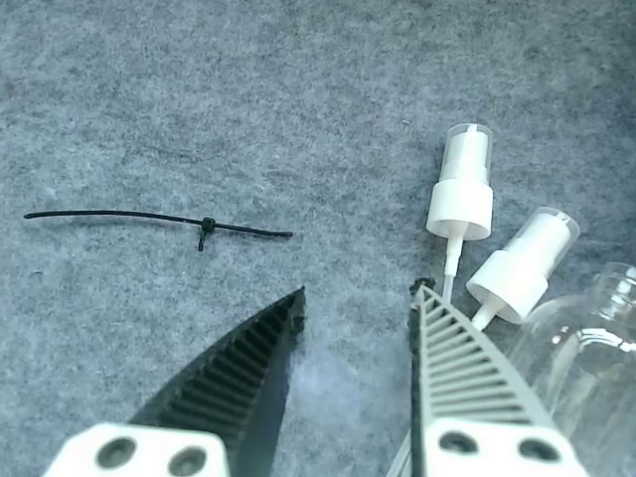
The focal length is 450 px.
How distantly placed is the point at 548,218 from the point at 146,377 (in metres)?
0.161

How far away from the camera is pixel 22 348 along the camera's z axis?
179 millimetres

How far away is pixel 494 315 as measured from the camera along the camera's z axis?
0.526 feet

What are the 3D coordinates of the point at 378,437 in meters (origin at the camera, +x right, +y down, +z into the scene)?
(0.022, 0.073, 0.163)

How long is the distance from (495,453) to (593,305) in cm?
11.5

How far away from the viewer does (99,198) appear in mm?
190

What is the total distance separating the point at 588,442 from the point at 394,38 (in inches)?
6.95

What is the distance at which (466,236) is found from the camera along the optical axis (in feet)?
0.541

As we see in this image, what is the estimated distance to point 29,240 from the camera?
0.188 meters

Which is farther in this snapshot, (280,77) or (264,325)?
(280,77)

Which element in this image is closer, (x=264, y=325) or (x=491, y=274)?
(x=264, y=325)

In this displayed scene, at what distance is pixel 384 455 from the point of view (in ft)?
0.532

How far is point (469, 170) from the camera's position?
166mm

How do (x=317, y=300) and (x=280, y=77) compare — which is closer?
(x=317, y=300)

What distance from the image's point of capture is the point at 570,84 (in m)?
0.188

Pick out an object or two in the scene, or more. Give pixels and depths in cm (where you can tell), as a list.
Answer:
- spray tops [460, 185]: 16.3 cm
- bottle [596, 338]
- black cable tie [199, 223]

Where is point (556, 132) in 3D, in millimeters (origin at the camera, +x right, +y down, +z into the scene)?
(98, -43, 184)

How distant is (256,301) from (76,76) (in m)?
0.133
